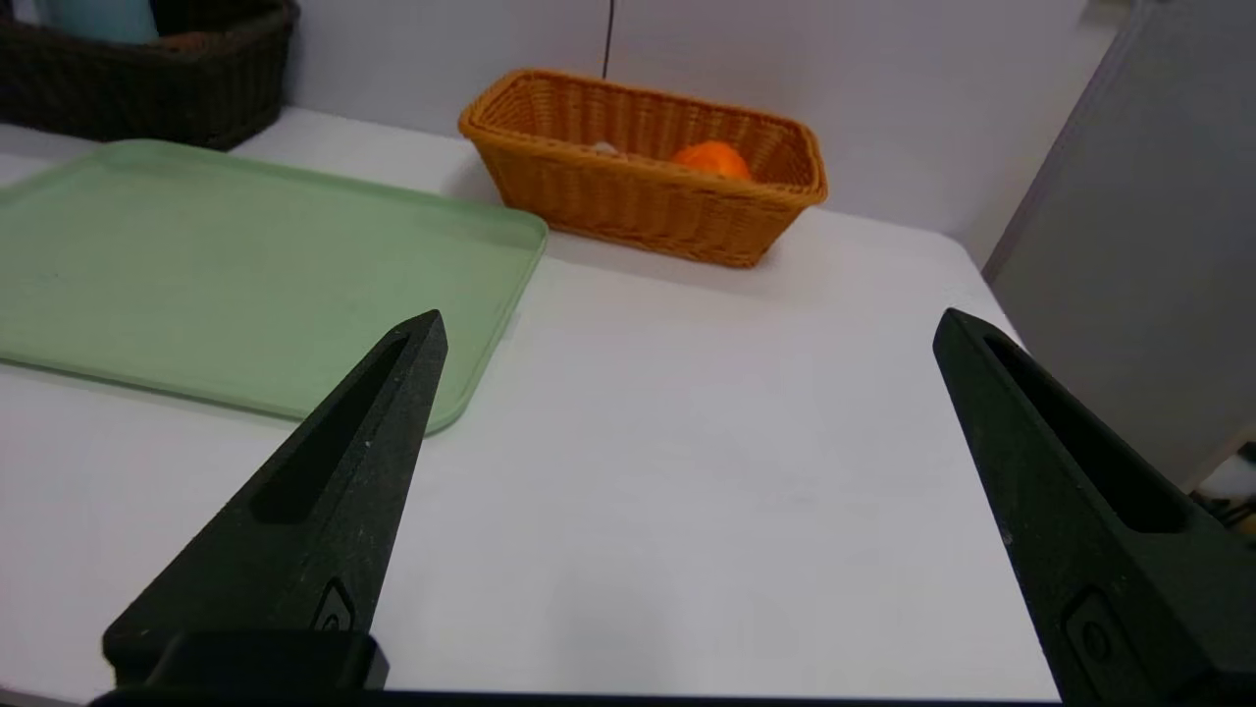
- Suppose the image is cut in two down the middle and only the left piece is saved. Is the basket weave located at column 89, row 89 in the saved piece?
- Yes.
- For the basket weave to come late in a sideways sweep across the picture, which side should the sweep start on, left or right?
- Right.
